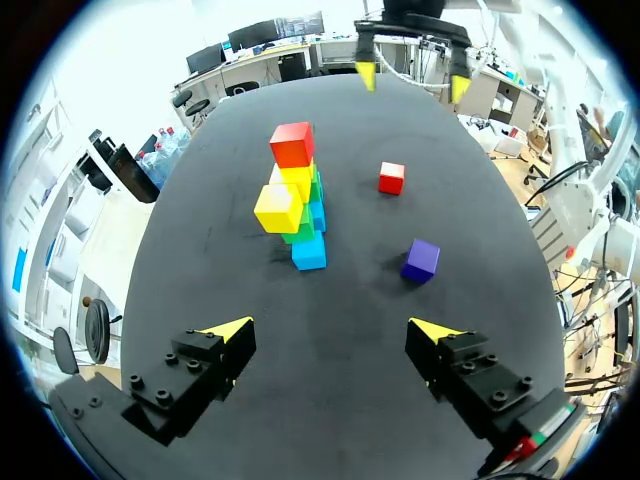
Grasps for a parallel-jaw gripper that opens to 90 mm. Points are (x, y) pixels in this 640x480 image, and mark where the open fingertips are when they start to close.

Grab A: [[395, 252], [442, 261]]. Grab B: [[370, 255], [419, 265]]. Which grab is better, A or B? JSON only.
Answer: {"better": "A", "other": "finger_hits_object"}

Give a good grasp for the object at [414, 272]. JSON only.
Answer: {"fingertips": [[395, 256], [439, 273]]}

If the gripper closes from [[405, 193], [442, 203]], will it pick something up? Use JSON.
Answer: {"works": false, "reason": "misses"}

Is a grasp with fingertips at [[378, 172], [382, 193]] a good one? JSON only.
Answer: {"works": true}

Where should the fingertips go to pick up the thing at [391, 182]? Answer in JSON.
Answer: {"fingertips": [[372, 179], [409, 187]]}

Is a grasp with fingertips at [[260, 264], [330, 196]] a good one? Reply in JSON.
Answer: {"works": false, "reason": "slips"}

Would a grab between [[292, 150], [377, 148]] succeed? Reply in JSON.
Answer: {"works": false, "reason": "finger_hits_object"}

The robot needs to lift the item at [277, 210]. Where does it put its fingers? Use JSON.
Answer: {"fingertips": [[254, 205], [326, 147]]}

